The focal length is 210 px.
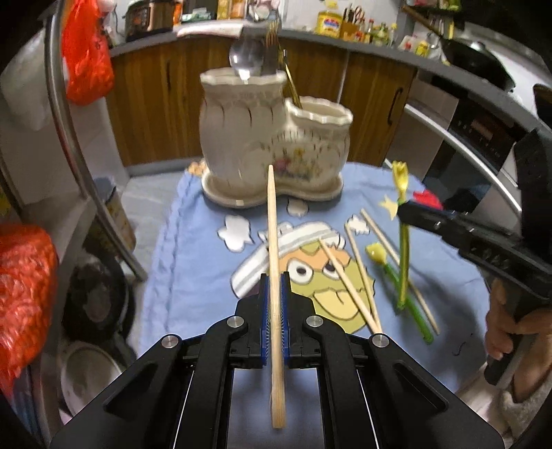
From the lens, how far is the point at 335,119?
0.19m

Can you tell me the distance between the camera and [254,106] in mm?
161

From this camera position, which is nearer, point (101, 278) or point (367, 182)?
point (367, 182)

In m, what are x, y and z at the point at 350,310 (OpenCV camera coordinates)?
(0.070, 0.078, 0.183)

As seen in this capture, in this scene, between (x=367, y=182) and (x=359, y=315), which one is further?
(x=367, y=182)

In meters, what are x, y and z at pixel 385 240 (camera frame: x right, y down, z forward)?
(0.137, 0.015, 0.242)

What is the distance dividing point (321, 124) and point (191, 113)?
3.055 ft

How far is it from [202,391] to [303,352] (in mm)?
37

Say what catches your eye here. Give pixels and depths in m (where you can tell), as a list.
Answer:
- blue cloth [193, 262]: 0.199 m
- wooden chopstick [273, 220]
- white double ceramic holder [272, 145]: 0.193 m
- green-handled tulip spoon [397, 280]

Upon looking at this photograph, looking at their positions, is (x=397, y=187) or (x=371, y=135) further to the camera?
(x=371, y=135)

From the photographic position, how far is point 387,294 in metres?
0.20

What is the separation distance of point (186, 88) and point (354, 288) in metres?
1.02

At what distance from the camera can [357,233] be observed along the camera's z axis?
0.821ft

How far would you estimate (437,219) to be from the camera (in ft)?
0.41

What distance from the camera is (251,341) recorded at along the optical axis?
0.07m

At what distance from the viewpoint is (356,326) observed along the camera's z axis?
17.2 centimetres

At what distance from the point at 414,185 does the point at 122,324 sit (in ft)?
2.85

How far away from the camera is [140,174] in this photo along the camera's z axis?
3.461 ft
